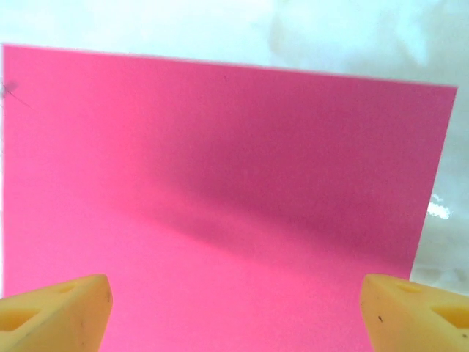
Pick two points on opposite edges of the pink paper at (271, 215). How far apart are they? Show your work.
True size ≈ 18.6 cm
Opposite edges: (5, 194), (420, 228)
Size in pixels = sqrt((420 - 5)^2 + (228 - 194)^2) = 416 px
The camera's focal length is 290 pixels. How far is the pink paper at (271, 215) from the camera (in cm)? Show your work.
Depth = focal length * true size / size in pixels = 290 * 18.6 / 416 = 13.0 cm
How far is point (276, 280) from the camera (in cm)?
12.1
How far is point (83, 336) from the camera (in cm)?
7.8
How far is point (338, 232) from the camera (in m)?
0.113
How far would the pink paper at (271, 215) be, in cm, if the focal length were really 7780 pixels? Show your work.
Depth = focal length * true size / size in pixels = 7780 * 18.6 / 416 = 347.9 cm
